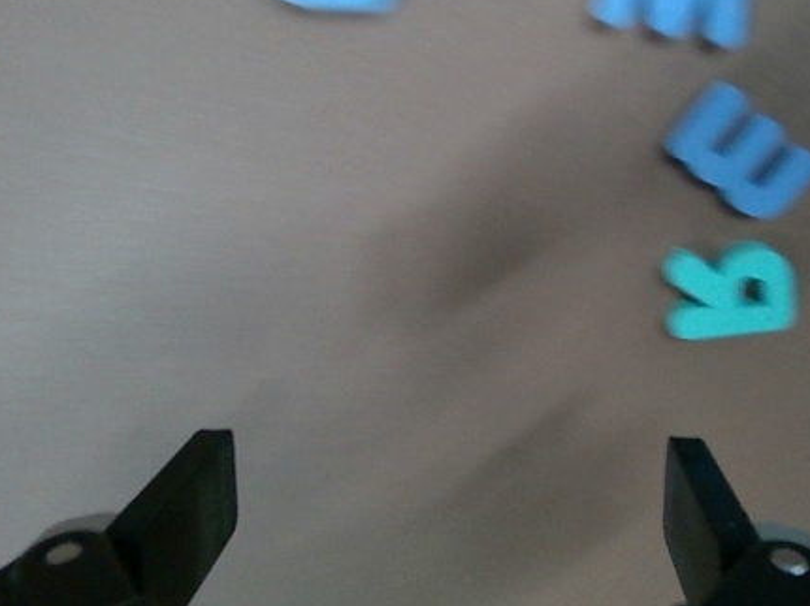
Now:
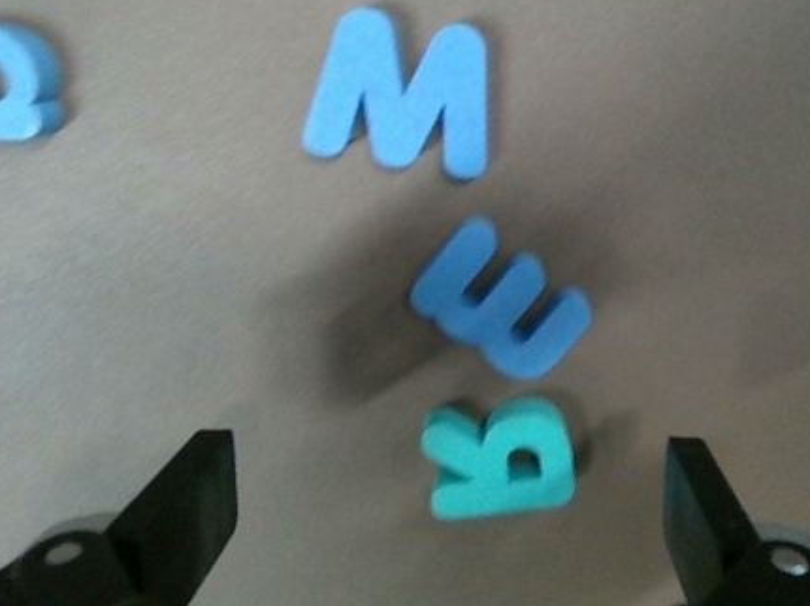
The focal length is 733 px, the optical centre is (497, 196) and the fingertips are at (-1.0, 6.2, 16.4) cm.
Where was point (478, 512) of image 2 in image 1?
[713, 333]
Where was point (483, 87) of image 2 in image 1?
out of view
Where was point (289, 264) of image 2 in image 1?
[568, 113]
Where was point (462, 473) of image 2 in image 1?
[699, 299]
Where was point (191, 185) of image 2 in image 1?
[495, 47]
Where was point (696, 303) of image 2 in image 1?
out of view
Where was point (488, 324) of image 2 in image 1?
[730, 172]
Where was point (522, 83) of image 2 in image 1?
out of view
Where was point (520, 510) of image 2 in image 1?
[751, 333]
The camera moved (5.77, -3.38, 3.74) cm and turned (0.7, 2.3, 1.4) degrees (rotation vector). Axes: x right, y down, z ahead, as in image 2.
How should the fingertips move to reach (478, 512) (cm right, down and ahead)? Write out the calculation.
In image 1: (713, 333)
Lens distortion: small
Without the rotation = (713, 333) rotated by (-0.7, -2.3, -1.4) degrees = (685, 336)
Disparity in x = 685 - 478 = 207 px
Pixels from centre = 685 - 497 = 188 px
Depth = (focal length · move right - pixels from centre · move ahead) / disparity = (733 · 5.77 - 188 · 3.74) / 207 = (4229.41 - 703.12) / 207 = 3526.29 / 207 = 17.0 cm
Right of the camera = (x - centre x) · depth / focal length = (478 - 497) · 17.0 / 733 = -0.4 cm
Down from the camera = (y - centre y) · depth / focal length = (512 - 196) · 17.0 / 733 = 7.3 cm
From the fingertips = (right, down, depth) - fingertips = (-0.4, 7.3, 17.0) - (-1.0, 6.2, 16.4) = (0.6, 1.1, 0.6) cm
Would the fingertips close on that exact spot? maybe
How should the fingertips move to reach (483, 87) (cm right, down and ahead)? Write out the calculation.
In image 1: out of view, so can't triangulate
Depth by eye ≈ 14.9 cm
Right of the camera = (x - centre x) · depth / focal length = (483 - 497) · 14.9 / 733 = -0.3 cm
Down from the camera = (y - centre y) · depth / focal length = (87 - 196) · 14.9 / 733 = -2.2 cm
From the fingertips = (right, down, depth) - fingertips = (-0.3, -2.2, 14.9) - (-1.0, 6.2, 16.4) = (0.7, -8.4, -1.5) cm
Would the fingertips close on that exact spot? no
